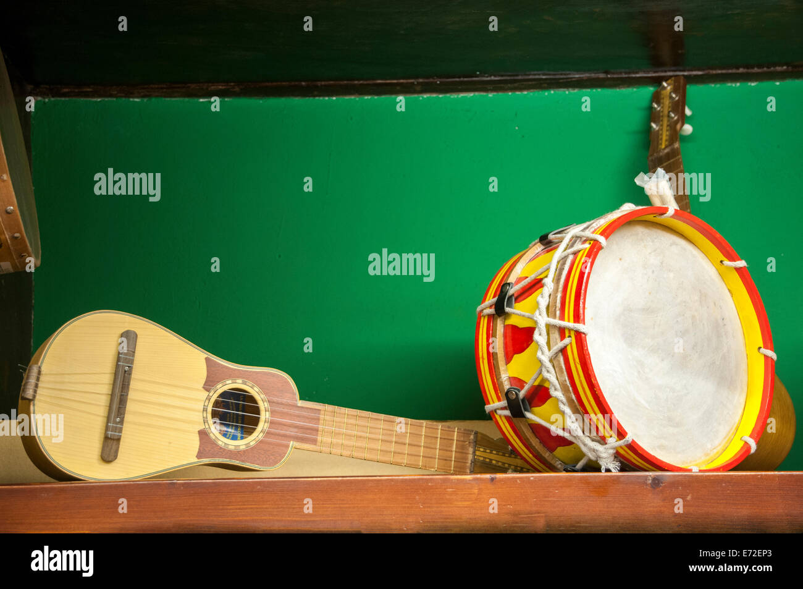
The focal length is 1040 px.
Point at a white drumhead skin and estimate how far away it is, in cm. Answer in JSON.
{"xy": [665, 344], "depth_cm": 102.9}
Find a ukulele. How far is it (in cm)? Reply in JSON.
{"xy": [203, 411], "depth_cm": 103.1}
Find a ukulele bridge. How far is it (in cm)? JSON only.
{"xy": [120, 395], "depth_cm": 99.6}
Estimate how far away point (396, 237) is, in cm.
129.4
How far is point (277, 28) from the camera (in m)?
1.191
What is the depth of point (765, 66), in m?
1.304
